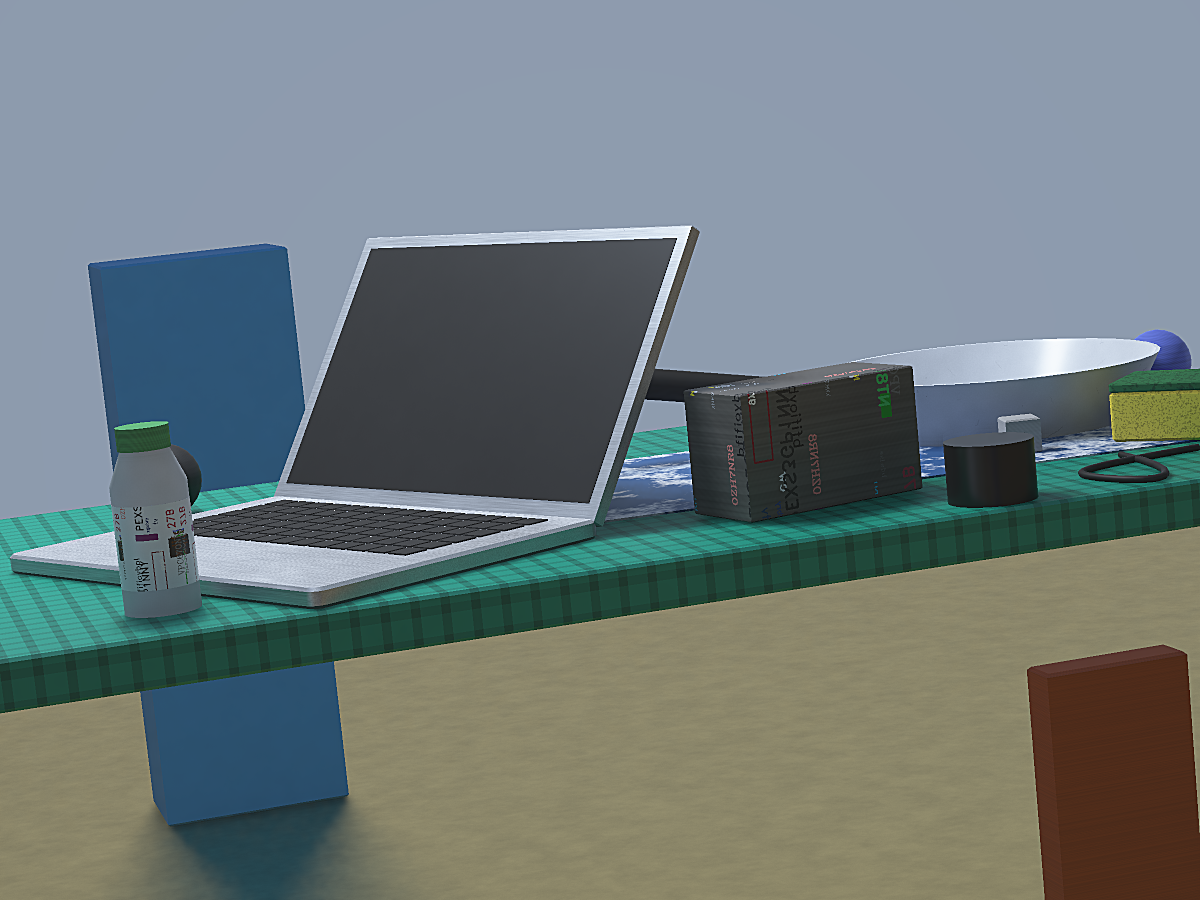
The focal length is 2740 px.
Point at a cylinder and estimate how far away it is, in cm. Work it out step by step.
Pixel: (990, 469)
Edges: (945, 473), (1035, 466)
Apparent size = √((1035 - 945)² + (473 - 466)²) = 90 px
Physical size ≈ 5.3 cm
Distance from the camera = focal length × physical size / apparent size = 2740 × 5.3 / 90 = 161.4 cm
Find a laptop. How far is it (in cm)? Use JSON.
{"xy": [445, 418], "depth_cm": 176.7}
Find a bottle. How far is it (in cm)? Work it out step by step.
Pixel: (153, 524)
Edges: (141, 423), (164, 615)
Apparent size = √((164 - 141)² + (615 - 423)²) = 193 px
Physical size ≈ 10.7 cm
Distance from the camera = focal length × physical size / apparent size = 2740 × 10.7 / 193 = 151.9 cm
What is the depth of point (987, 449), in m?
1.603
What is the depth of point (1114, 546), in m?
6.446
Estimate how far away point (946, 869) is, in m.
4.058
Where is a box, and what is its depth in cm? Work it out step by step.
Pixel: (803, 440)
Edges: (690, 461), (916, 423)
Apparent size = √((916 - 690)² + (461 - 423)²) = 229 px
Physical size ≈ 14.2 cm
Distance from the camera = focal length × physical size / apparent size = 2740 × 14.2 / 229 = 169.9 cm
